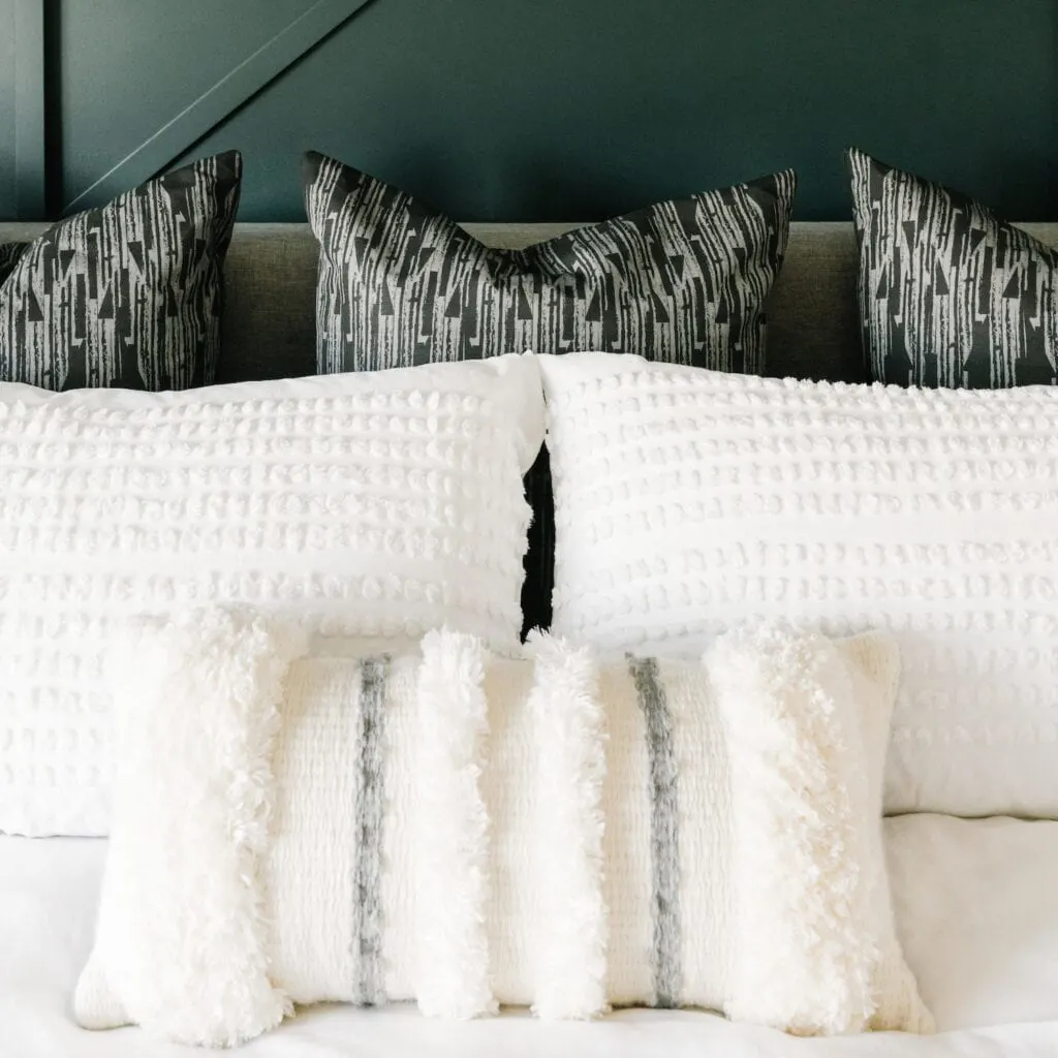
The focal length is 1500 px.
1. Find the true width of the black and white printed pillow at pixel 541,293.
0.49 m
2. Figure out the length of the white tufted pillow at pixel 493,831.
0.60 m
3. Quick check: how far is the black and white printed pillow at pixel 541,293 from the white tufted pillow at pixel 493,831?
0.65 m
